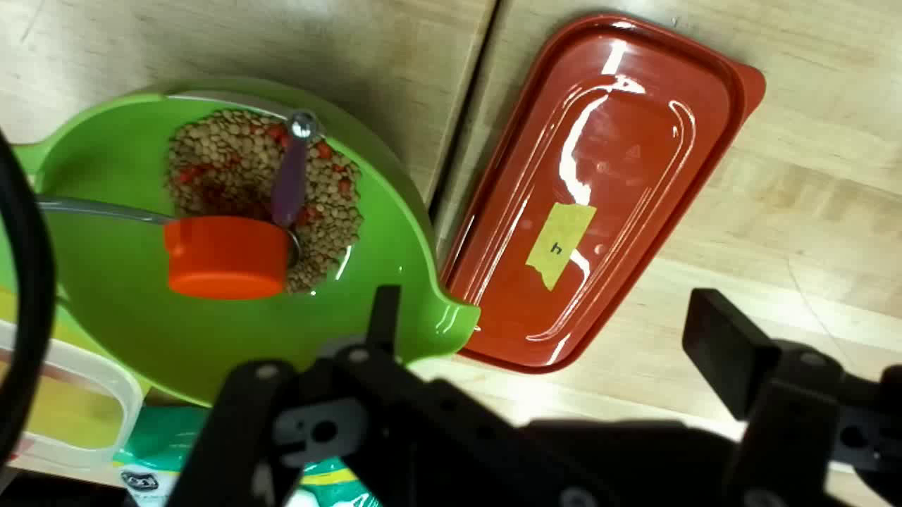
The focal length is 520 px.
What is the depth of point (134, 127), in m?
0.265
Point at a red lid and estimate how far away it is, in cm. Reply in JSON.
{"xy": [637, 104], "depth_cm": 27.0}
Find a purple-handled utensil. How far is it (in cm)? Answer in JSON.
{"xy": [289, 185], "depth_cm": 24.6}
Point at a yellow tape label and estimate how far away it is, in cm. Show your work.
Position in the image: (568, 220)
Edges: (540, 231), (574, 249)
Apparent size = √((574 - 540)² + (249 - 231)²) = 38 px
Physical size ≈ 2.5 cm
Distance from the camera = focal length × physical size / apparent size = 520 × 2.5 / 38 = 34.2 cm
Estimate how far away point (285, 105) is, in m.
0.208
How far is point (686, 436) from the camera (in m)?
0.094
